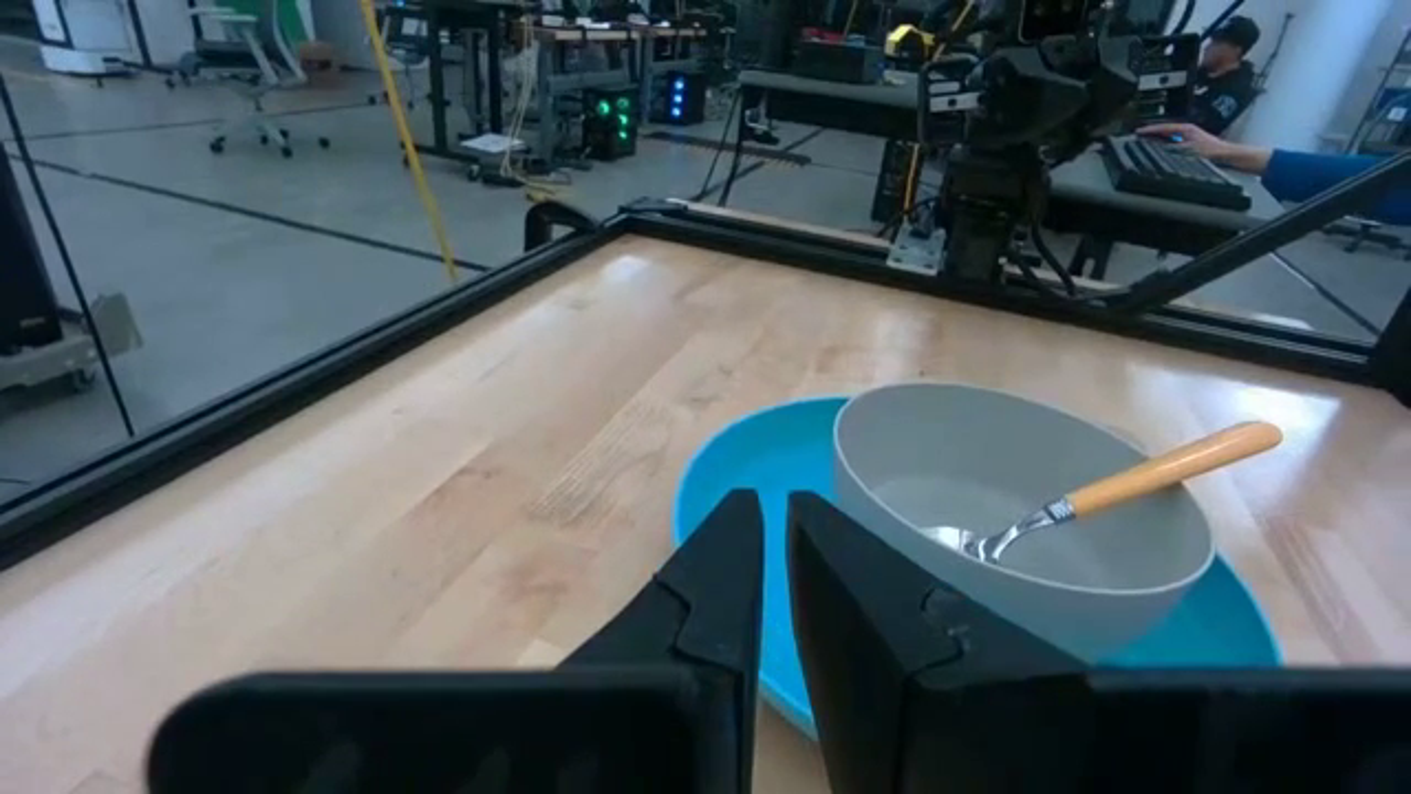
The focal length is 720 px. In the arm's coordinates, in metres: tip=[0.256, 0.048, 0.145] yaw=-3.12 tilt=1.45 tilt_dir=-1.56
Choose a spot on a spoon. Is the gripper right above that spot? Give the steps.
Spoon: pixel (1246, 440)
Going straight down, the gripper lands: below the image
Error right in the image ≈ 0.231 m
Error up in the image ≈ 0.178 m
Image right, in the arm's axes = (cos(yaw), sin(yaw)) = (cos(-3.12), sin(-3.12)) = (-1.000, -0.022)
Image up, in the arm's axes = (-sin(yaw), cos(yaw)) = (0.022, -1.000)
Move = error right * image right + error up * image up = 0.231 * (-1.000, -0.022) + 0.178 * (0.022, -1.000) = (-0.227, -0.183) m
Target = tip + move = (0.256, 0.048) + (-0.227, -0.183) = (0.029, -0.135) m
Distance to move = sqrt((-0.227)^2 + (-0.183)^2) = 0.292 m
Lined up (within 0.02 m)? 0.292 >= 0.02, so no
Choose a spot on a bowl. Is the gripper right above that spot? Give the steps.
Bowl: pixel (957, 455)
Going straight down, the gripper lands: below the image
Error right in the image ≈ 0.131 m
Error up in the image ≈ 0.232 m
Image right, in the arm's axes = (cos(yaw), sin(yaw)) = (cos(-3.12), sin(-3.12)) = (-1.000, -0.022)
Image up, in the arm's axes = (-sin(yaw), cos(yaw)) = (0.022, -1.000)
Move = error right * image right + error up * image up = 0.131 * (-1.000, -0.022) + 0.232 * (0.022, -1.000) = (-0.126, -0.235) m
Target = tip + move = (0.256, 0.048) + (-0.126, -0.235) = (0.130, -0.187) m
Distance to move = sqrt((-0.126)^2 + (-0.235)^2) = 0.267 m
Lined up (within 0.02 m)? 0.267 >= 0.02, so no
